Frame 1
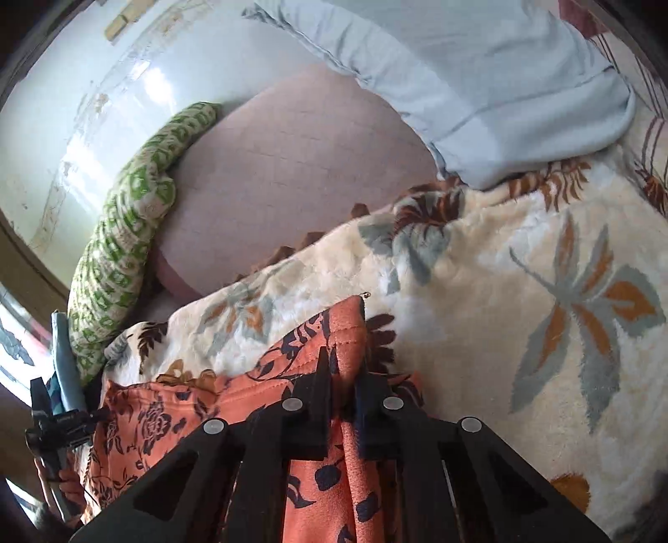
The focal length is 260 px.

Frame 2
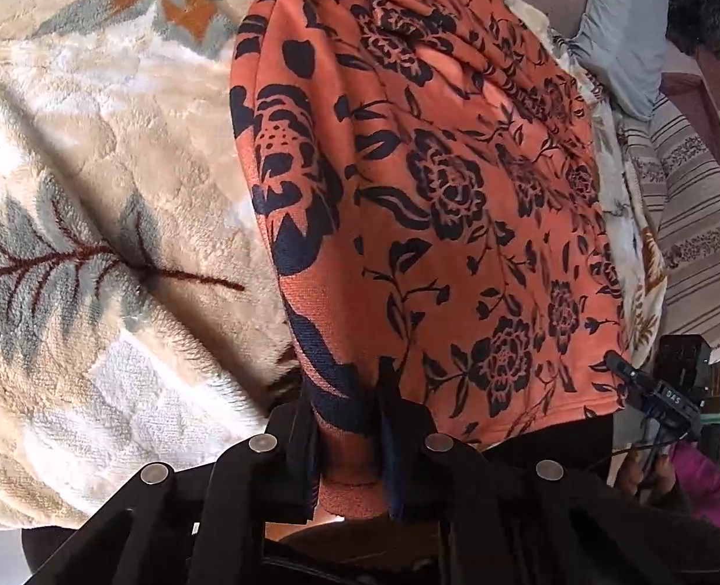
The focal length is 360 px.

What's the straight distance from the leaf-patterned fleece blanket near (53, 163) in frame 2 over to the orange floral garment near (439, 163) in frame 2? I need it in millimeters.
They're about 212 millimeters apart.
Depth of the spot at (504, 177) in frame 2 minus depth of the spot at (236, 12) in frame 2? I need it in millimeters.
Looks like 74 millimeters.
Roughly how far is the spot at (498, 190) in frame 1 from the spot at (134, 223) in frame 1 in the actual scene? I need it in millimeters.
About 455 millimeters, straight-line.
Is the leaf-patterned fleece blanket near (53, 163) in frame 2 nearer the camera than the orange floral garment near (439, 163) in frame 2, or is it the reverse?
The leaf-patterned fleece blanket is closest.
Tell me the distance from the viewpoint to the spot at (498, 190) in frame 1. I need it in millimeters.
Somewhere near 195 millimeters.
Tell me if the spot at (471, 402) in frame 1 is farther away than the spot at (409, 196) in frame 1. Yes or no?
no
